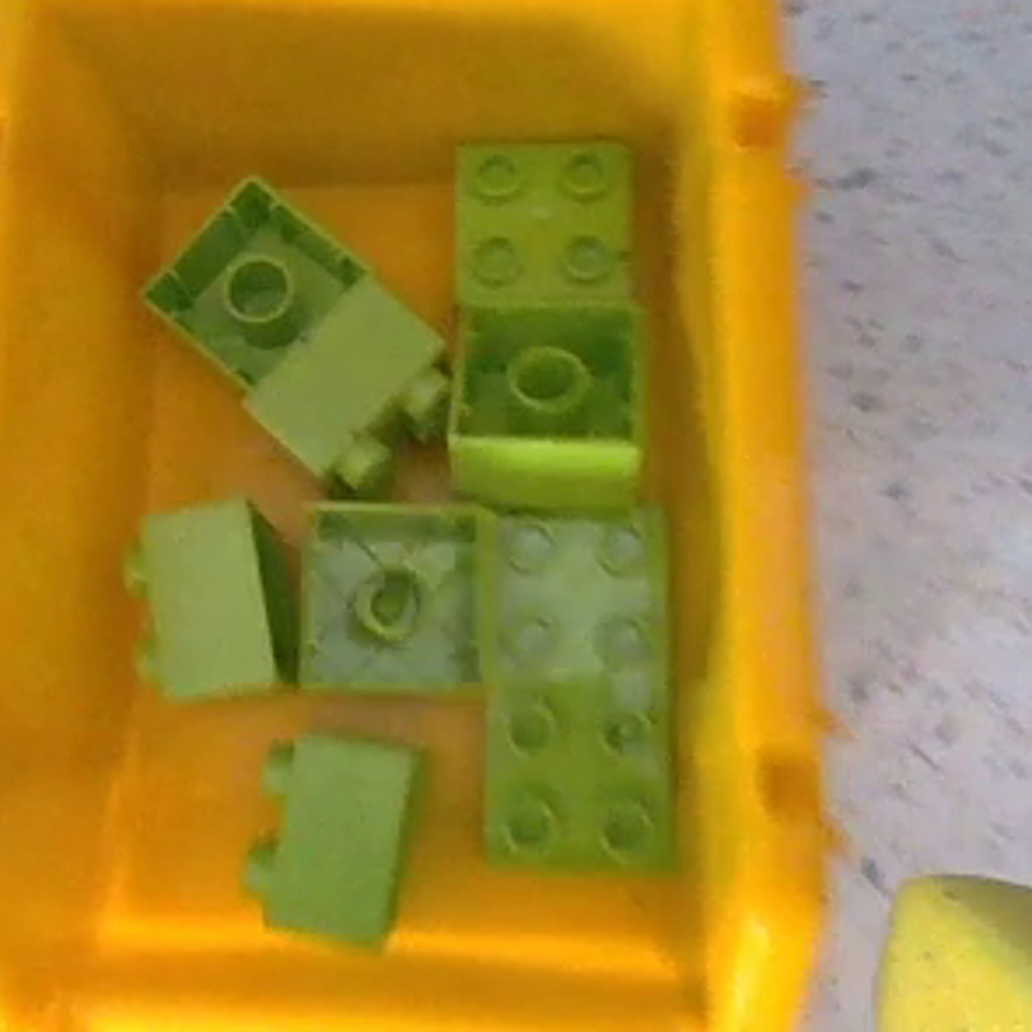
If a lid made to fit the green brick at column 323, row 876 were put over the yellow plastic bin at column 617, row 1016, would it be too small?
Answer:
yes
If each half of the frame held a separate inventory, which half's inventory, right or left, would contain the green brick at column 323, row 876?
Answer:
left
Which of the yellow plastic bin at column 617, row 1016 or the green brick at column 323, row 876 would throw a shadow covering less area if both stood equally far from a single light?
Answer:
the green brick
